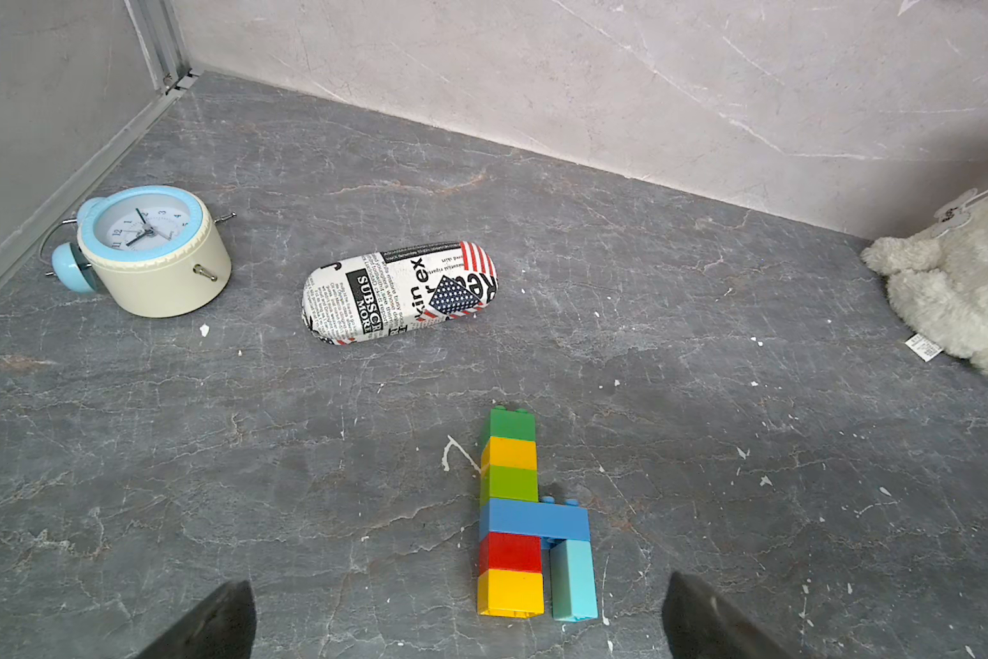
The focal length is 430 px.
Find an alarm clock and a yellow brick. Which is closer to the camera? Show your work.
Alarm clock: at (148, 251), depth ~ 28.7 cm
Yellow brick: at (509, 592), depth ~ 23.8 cm
Depths: 23.8 < 28.7
Closer: yellow brick
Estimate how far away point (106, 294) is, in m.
0.324
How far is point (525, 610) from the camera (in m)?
0.235
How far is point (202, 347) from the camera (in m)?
0.316
